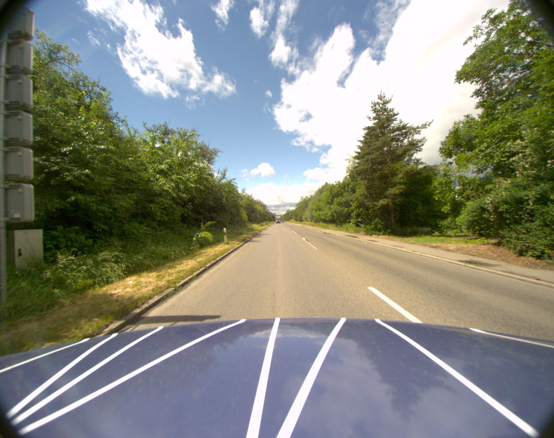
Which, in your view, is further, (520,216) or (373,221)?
(373,221)

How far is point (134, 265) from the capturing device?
6.16m

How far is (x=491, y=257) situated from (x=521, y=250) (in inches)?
40.2

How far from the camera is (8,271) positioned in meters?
4.82

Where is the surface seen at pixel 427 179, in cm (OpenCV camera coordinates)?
(1387, -390, 1804)

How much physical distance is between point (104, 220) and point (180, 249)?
3.26 meters

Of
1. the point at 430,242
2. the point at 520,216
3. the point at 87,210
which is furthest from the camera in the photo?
the point at 430,242

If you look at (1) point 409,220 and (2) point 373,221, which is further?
(1) point 409,220

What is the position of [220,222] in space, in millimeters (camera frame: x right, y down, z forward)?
(-6267, 154, 21213)

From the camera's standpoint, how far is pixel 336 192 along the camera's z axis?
96.4 ft

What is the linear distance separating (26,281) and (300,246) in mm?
10423

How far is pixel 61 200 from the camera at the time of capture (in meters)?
6.10

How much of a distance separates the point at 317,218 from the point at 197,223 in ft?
118

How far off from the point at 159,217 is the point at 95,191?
413cm

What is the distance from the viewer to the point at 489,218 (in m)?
7.87

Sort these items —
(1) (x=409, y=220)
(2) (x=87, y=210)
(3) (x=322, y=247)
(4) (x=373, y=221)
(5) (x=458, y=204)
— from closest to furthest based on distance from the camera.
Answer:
(2) (x=87, y=210), (3) (x=322, y=247), (5) (x=458, y=204), (4) (x=373, y=221), (1) (x=409, y=220)

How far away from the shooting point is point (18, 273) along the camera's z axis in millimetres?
4887

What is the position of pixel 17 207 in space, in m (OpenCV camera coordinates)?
(-3.88, -0.21, 2.90)

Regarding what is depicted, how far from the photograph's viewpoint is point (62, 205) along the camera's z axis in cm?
630

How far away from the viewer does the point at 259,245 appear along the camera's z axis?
1278 cm

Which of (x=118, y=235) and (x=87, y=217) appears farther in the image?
(x=118, y=235)

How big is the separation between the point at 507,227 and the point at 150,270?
13147mm

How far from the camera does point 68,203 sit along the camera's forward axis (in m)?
5.66
